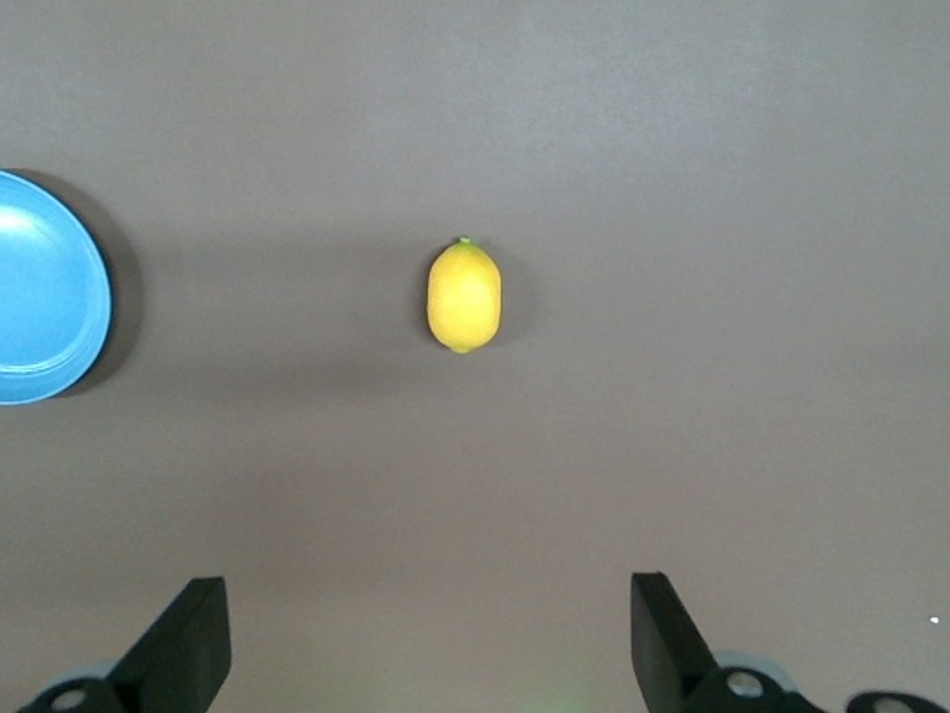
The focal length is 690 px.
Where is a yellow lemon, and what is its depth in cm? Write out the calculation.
Position in the image: (462, 275)
Opposite edges: (464, 237), (464, 352)
Apparent size = 352 - 237 = 115 px
Actual size: about 9.2 cm
Distance from the camera = focal length * actual size / apparent size = 690 * 9.2 / 115 = 55.2 cm
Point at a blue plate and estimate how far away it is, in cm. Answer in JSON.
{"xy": [6, 275], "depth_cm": 56.6}
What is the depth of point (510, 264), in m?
0.583
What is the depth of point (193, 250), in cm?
57.5
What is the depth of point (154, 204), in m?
0.565
